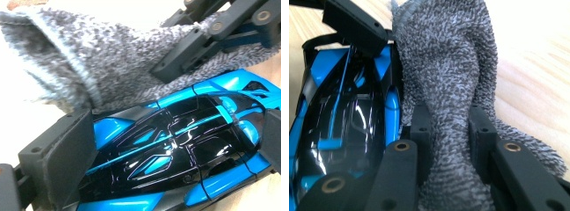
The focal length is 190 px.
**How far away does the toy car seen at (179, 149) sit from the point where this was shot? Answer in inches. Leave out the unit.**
3.6

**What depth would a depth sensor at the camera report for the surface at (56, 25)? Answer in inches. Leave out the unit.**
3.4

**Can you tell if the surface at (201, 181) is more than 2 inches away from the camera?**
Yes.

